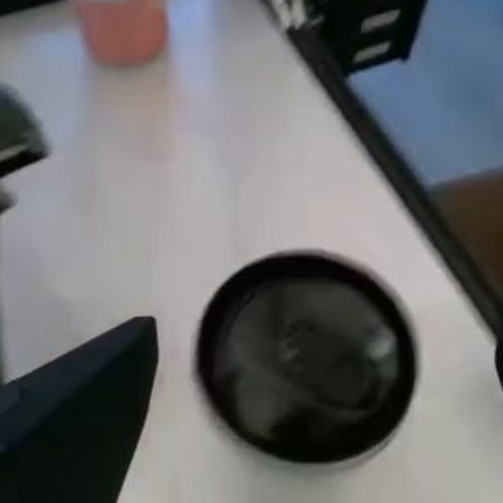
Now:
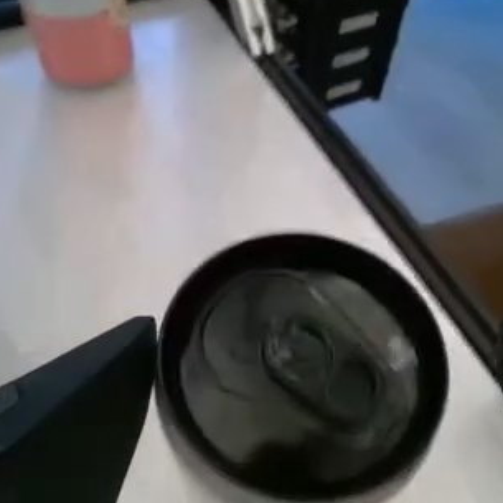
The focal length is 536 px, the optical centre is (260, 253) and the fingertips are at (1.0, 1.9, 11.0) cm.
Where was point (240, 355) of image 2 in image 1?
[259, 350]
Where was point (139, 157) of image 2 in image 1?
[175, 131]
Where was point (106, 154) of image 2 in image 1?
[145, 125]
